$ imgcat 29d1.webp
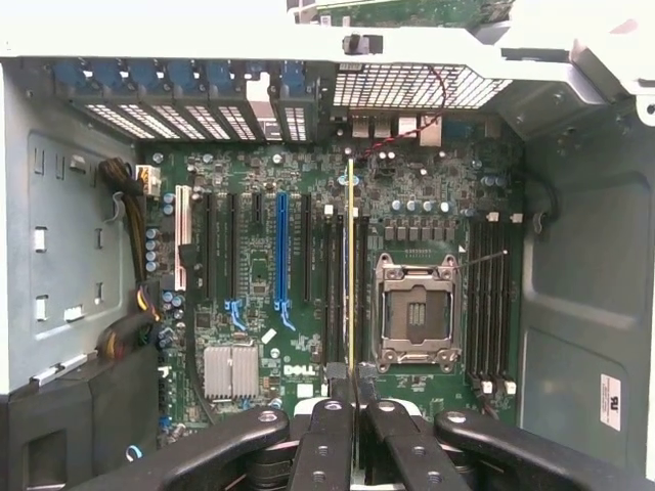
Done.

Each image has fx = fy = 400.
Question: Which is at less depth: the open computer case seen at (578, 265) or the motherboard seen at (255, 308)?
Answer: The open computer case.

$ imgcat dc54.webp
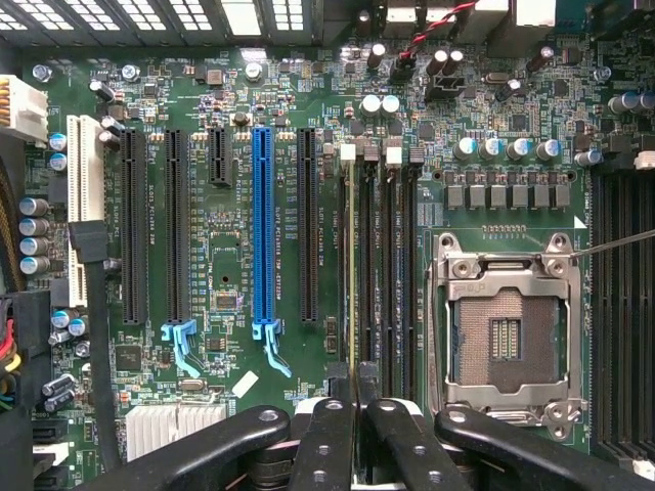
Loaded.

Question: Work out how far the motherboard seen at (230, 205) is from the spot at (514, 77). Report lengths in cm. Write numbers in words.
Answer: Fifteen centimetres.

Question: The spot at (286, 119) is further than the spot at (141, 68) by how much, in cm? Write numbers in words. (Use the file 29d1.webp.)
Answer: Five centimetres.

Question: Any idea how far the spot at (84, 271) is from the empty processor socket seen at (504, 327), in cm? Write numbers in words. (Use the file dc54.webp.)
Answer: Twenty centimetres.

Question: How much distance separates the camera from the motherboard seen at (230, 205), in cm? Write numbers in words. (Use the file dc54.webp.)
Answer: Twenty centimetres.

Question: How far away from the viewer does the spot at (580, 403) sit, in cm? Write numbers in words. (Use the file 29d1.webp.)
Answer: Twenty-seven centimetres.

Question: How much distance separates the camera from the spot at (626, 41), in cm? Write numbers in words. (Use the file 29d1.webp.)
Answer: Twenty centimetres.

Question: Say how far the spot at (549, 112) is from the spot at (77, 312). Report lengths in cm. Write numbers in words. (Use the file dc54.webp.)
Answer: Twenty-five centimetres.

